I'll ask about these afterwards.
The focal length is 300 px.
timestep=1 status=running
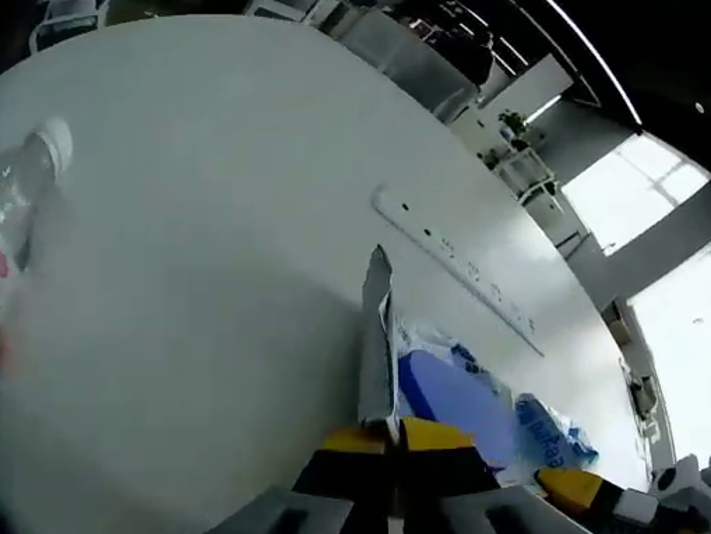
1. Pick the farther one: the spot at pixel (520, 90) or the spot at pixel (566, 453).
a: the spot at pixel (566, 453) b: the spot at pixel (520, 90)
b
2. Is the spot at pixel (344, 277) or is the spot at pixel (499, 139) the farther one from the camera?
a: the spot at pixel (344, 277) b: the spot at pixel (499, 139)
b
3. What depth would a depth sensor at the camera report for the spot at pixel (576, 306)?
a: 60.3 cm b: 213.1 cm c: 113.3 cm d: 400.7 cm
a
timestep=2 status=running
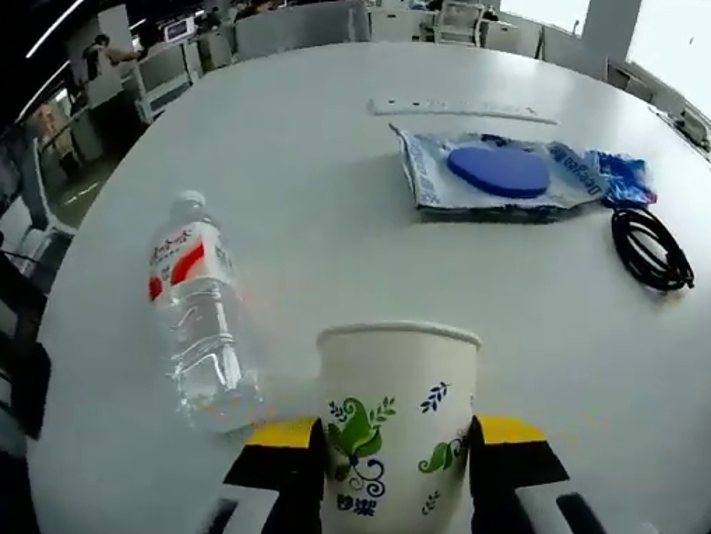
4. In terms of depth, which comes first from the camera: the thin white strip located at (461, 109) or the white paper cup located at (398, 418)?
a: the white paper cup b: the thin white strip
a
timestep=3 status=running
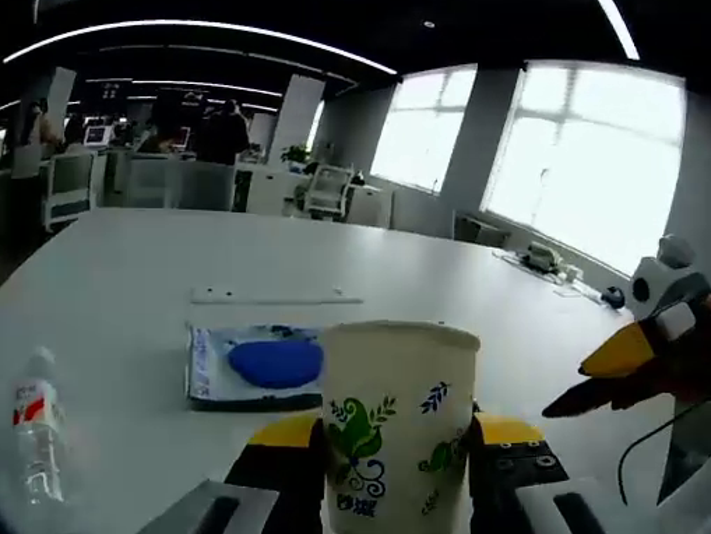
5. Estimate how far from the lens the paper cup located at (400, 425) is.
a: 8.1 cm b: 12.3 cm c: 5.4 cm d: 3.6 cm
a
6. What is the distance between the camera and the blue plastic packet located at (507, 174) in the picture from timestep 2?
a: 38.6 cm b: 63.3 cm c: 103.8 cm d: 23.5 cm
d
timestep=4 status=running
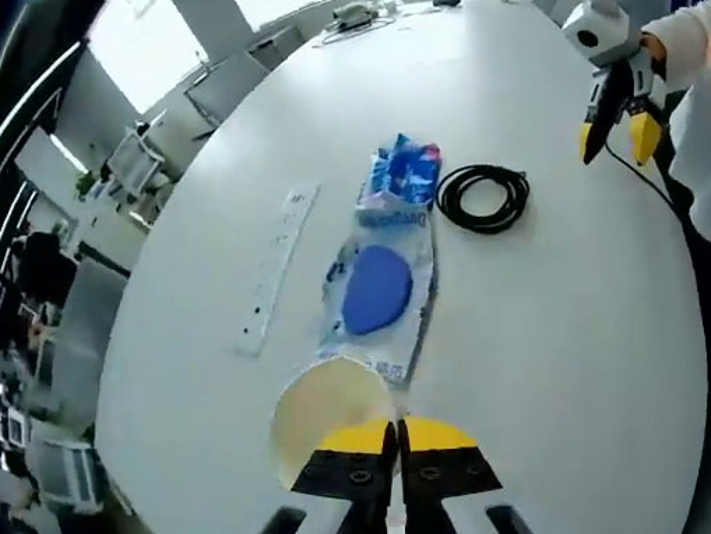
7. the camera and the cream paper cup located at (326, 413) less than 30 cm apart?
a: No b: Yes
b
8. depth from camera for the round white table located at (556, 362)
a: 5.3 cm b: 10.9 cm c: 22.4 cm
c
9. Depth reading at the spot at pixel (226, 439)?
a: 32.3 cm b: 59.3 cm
a
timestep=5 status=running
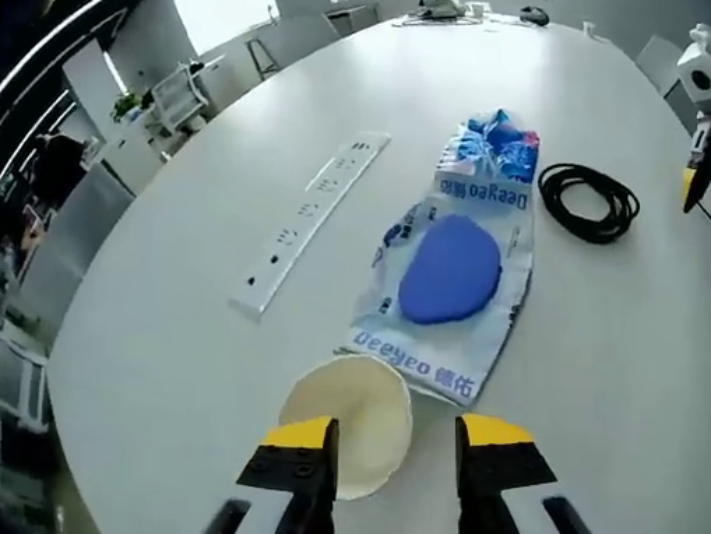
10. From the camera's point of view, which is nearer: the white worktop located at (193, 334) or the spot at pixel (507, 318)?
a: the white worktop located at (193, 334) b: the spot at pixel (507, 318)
b
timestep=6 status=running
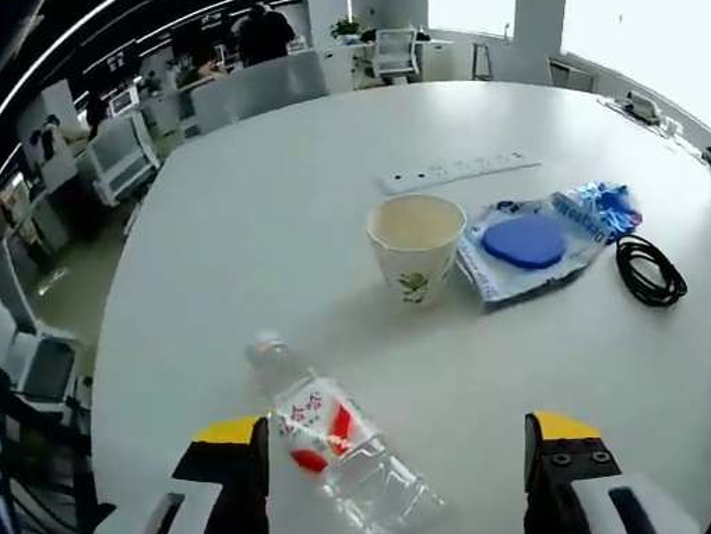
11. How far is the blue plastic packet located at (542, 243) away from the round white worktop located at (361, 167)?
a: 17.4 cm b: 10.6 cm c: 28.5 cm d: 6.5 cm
c
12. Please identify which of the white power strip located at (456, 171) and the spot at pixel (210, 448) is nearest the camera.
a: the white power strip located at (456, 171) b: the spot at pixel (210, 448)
b
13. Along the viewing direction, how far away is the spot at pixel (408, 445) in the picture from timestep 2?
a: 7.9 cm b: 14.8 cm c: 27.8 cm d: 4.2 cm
a
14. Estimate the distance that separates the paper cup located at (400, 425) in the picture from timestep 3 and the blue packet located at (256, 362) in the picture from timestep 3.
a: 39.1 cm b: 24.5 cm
b
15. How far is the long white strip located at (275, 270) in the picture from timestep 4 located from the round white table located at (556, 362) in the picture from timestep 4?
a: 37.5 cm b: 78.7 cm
a
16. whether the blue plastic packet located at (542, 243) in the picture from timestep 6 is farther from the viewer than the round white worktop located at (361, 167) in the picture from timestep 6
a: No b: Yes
a
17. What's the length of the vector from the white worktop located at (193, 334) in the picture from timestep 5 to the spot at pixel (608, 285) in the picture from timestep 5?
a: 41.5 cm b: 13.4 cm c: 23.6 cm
a
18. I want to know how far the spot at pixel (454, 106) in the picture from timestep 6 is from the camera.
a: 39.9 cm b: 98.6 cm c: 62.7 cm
c
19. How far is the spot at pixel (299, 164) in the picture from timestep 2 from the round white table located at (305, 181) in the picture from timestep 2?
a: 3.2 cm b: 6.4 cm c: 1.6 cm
a
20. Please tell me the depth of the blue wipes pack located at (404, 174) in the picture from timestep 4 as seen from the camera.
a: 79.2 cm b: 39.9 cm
b
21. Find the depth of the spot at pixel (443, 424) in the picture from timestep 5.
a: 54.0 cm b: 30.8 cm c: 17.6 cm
c
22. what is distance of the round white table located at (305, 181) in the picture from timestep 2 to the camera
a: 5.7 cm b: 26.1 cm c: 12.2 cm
b
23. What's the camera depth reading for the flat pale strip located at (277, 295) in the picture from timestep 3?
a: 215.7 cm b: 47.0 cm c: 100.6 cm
b
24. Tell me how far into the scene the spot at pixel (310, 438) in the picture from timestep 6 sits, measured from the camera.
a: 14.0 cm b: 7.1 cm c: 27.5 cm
a
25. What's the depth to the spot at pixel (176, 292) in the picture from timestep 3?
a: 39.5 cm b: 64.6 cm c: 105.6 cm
a
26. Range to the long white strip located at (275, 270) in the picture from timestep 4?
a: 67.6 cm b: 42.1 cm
b
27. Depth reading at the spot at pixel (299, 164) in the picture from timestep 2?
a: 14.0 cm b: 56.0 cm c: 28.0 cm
c
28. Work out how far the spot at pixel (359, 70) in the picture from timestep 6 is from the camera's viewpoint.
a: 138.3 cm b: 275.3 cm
b
